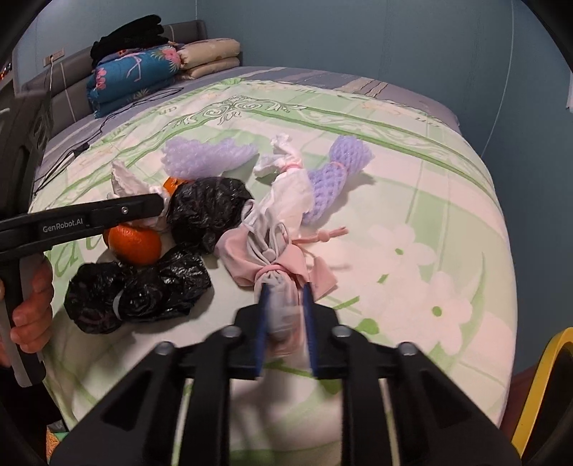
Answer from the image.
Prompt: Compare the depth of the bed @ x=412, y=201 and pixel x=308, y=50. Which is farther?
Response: pixel x=308, y=50

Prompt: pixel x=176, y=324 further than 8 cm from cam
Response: yes

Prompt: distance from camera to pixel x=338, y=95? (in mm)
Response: 510

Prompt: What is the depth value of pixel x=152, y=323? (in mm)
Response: 132

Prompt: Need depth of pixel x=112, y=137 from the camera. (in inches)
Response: 17.7

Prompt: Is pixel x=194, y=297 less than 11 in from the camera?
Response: yes

